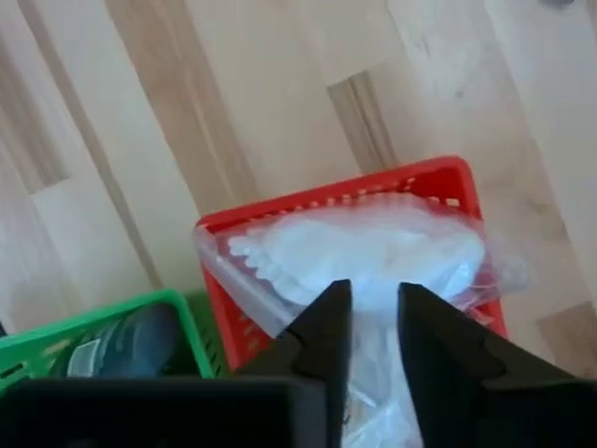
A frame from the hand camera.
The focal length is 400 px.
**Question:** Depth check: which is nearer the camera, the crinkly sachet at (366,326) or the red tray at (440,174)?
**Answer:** The crinkly sachet.

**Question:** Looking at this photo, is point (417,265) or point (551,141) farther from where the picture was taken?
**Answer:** Point (551,141).

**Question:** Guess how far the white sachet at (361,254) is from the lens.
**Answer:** 140mm.

